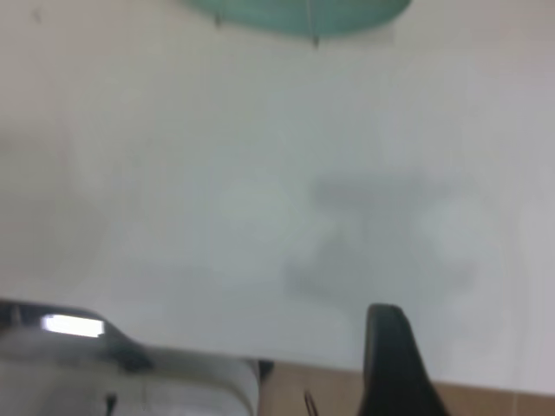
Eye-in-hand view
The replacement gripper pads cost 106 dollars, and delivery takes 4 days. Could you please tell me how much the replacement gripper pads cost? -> The replacement gripper pads cost 106 dollars.
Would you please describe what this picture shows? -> A blurry close view of a pale, whitish surface with part of a rounded green object at the top edge and dark gripper-like parts near the bottom.
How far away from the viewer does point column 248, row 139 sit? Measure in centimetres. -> It's about 46.2cm away.
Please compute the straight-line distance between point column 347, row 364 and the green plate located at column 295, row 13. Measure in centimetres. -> Roughly 30.8cm in a straight line.
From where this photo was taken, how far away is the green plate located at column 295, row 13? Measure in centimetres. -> That's 44.9cm.
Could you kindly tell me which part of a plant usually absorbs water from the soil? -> The roots usually absorb water from the soil.
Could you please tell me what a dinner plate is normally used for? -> Serving and holding food
